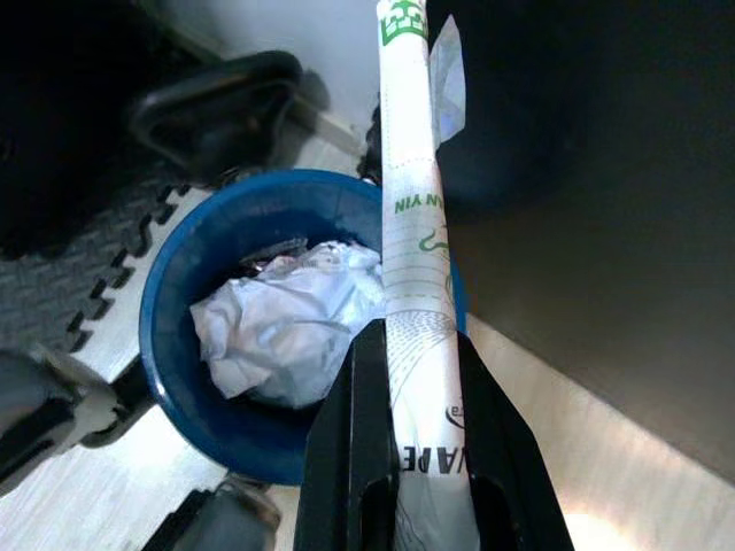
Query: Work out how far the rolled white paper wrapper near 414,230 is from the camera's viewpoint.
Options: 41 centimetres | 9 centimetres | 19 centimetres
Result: 9 centimetres
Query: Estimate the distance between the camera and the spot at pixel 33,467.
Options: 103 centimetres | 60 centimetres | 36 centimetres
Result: 36 centimetres
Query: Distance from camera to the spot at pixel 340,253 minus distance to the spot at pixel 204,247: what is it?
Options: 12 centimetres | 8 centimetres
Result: 8 centimetres
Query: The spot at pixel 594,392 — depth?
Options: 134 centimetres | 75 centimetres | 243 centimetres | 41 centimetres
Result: 75 centimetres
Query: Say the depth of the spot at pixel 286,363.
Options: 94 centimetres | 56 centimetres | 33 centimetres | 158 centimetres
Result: 56 centimetres
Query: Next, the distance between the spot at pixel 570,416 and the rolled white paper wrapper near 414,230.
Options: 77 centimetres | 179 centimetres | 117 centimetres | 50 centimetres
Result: 77 centimetres
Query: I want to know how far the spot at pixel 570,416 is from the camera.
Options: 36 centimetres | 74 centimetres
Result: 74 centimetres
